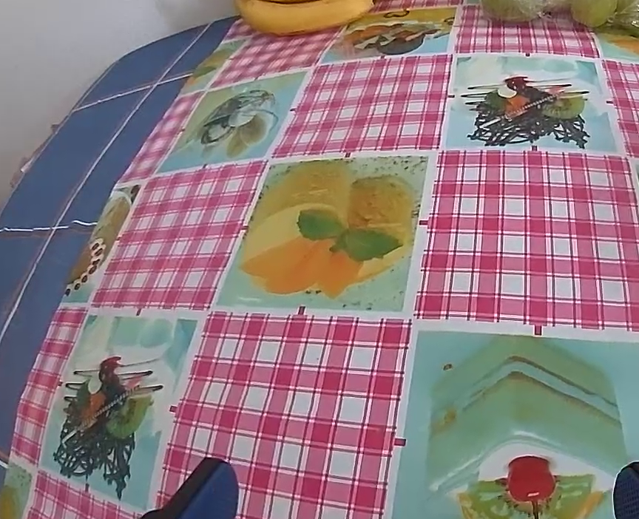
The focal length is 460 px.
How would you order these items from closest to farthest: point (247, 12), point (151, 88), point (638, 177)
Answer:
point (638, 177), point (247, 12), point (151, 88)

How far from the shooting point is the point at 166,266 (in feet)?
1.02

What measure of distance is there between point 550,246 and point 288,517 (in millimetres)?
192

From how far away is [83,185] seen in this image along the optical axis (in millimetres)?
440

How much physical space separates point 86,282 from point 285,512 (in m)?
0.25

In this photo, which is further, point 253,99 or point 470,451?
point 253,99

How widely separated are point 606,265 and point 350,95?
0.790ft

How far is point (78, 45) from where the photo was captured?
678 millimetres

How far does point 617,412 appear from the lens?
15.9 centimetres

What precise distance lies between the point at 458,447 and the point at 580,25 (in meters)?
0.39

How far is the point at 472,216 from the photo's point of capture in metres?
0.25

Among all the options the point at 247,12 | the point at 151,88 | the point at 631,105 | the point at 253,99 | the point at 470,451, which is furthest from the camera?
the point at 151,88

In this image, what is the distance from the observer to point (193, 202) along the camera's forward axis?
341mm

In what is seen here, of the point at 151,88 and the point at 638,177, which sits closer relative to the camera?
the point at 638,177

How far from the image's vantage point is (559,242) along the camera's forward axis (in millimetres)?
220

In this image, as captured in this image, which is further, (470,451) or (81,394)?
(81,394)

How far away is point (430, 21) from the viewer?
0.41 meters

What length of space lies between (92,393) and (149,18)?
601 millimetres

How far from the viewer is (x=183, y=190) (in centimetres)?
35.5

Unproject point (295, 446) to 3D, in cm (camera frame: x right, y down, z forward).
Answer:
(-1.4, 8.7, 20.4)

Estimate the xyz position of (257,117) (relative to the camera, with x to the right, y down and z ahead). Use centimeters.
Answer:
(-5.7, -12.4, 38.2)

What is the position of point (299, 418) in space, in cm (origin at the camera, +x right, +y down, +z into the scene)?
(-1.2, 7.6, 21.2)

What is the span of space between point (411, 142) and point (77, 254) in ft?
0.97
